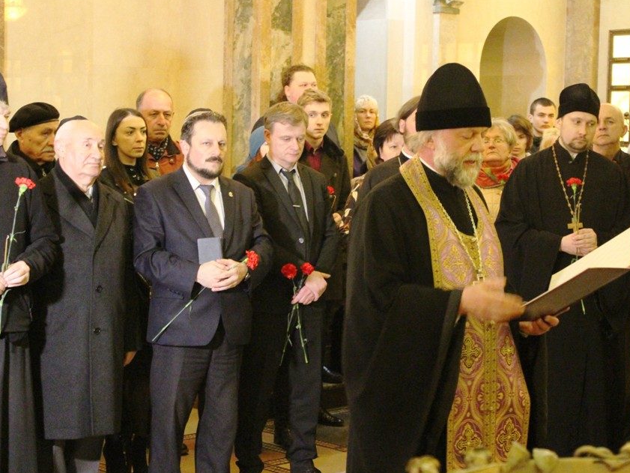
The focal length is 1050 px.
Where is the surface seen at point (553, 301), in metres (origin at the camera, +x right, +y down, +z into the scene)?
(0.79, 0.22, 3.49)

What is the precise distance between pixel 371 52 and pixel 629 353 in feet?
21.5

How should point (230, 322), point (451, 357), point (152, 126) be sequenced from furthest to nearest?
point (152, 126) > point (230, 322) > point (451, 357)

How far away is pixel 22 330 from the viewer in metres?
4.59

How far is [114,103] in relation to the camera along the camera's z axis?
26.2ft

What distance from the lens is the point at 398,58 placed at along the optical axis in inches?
465

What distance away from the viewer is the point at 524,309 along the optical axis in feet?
11.5

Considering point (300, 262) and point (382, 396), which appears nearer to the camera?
point (382, 396)

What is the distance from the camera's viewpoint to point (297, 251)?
5752mm

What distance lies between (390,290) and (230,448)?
71.1 inches

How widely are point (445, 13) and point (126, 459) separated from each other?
758cm

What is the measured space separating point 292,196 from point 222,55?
3.07 m

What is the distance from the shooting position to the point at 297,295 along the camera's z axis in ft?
18.6

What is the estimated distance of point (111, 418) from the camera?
4905mm

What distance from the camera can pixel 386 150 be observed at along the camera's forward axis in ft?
22.9

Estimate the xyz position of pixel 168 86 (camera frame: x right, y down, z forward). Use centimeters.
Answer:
(-117, -120, 846)

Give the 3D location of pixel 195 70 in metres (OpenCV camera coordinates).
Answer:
(-0.98, -1.35, 8.58)

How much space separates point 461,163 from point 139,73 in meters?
4.88

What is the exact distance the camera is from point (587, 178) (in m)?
5.87

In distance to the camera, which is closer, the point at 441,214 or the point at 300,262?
the point at 441,214

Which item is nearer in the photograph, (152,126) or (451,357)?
(451,357)

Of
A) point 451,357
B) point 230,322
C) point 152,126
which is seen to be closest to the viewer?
point 451,357

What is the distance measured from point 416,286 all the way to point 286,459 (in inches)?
111
